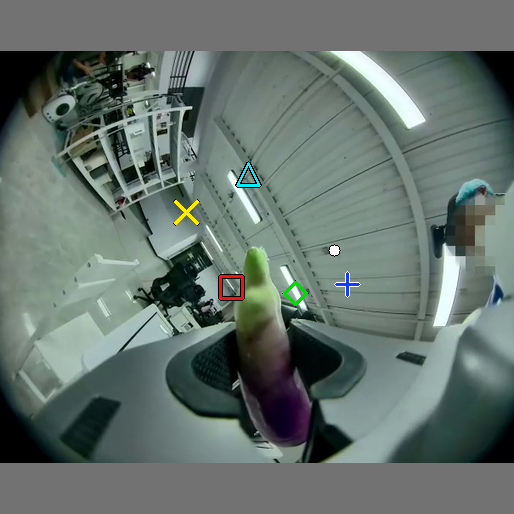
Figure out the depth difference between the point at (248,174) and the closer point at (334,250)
1.0 ft
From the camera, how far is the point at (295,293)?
8.7 ft
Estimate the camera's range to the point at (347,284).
6.4 ft
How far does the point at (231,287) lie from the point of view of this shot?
17.0 ft
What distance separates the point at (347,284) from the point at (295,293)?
3.6 ft
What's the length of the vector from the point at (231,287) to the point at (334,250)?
14.0 ft
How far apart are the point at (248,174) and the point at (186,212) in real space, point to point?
12.5 ft
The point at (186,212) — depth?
15.8 ft
